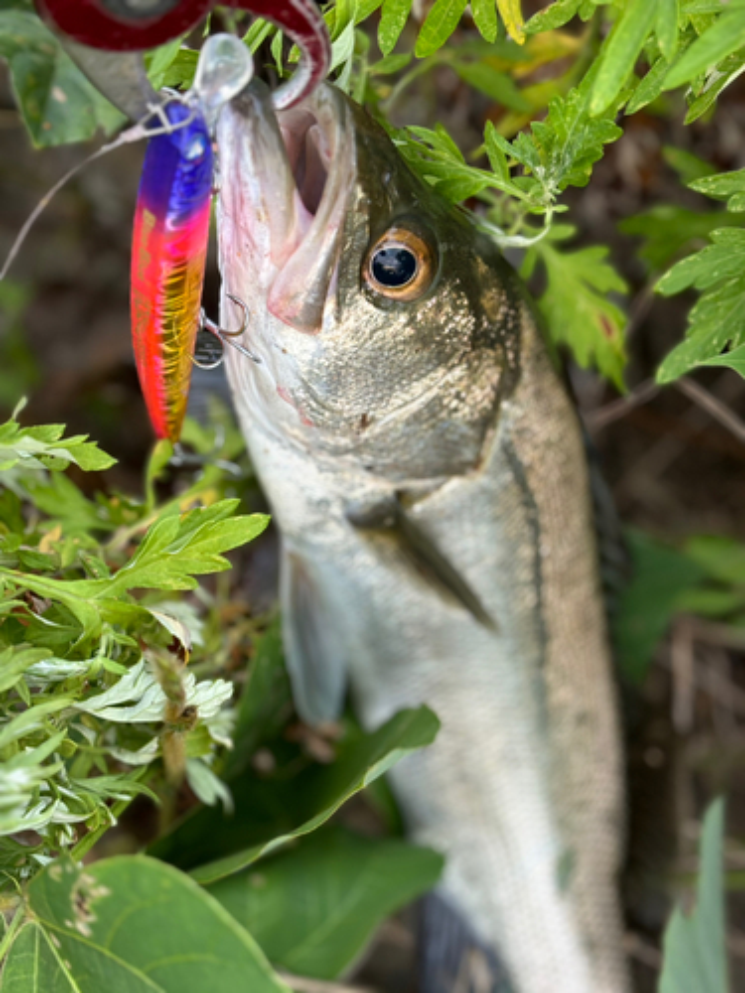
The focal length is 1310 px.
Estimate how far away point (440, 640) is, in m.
0.51
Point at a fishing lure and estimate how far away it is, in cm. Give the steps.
Position in the image: (177, 233)
Edges: (157, 435), (209, 38)
Span in pixels = sqrt((209 - 157)^2 + (435 - 38)^2) = 400 px
Physical span: about 9.9 cm
Depth = focal length * physical span / span in pixels = 1310 * 9.9 / 400 = 32.4 cm
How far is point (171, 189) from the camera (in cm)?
31.6
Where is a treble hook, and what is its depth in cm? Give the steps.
Position in the image: (225, 336)
Edges: (211, 368), (239, 298)
Span in pixels = sqrt((239 - 211)^2 + (368 - 298)^2) = 75 px
Physical span: about 2.0 cm
Depth = focal length * physical span / span in pixels = 1310 * 2.0 / 75 = 34.9 cm
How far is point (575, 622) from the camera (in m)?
0.52
